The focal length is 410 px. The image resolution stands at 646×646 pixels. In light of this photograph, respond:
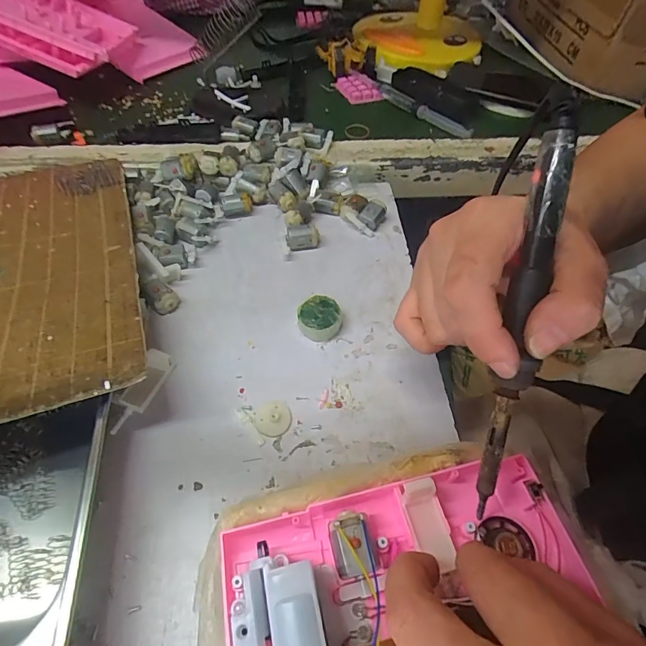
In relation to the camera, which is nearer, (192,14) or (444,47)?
(444,47)

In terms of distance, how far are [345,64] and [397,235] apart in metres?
0.30

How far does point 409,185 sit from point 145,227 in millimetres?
278

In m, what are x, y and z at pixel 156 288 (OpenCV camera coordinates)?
(-0.131, -0.027, 0.321)

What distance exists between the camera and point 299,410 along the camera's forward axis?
27.8 cm

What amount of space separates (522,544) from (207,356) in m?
0.23

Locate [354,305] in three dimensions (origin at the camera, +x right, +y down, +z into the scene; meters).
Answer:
(0.025, -0.014, 0.332)

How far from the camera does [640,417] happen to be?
0.27 metres

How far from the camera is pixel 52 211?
348mm

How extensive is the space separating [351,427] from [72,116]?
478 millimetres

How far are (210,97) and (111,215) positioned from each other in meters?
0.23

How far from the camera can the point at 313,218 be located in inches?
15.50

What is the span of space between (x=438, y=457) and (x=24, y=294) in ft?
0.94

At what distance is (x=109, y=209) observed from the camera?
35.3 cm

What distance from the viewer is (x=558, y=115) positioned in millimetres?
527

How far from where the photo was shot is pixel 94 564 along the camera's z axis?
22.0 cm

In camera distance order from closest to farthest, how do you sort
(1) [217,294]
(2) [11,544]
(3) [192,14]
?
(2) [11,544] → (1) [217,294] → (3) [192,14]

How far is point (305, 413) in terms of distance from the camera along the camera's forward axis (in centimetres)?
27.7

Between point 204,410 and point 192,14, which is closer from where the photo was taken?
point 204,410

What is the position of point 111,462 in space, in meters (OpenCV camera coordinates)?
(-0.131, 0.086, 0.253)

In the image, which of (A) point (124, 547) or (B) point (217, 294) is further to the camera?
(B) point (217, 294)

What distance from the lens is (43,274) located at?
0.29 meters

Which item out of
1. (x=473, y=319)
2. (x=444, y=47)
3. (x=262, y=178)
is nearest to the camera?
(x=473, y=319)
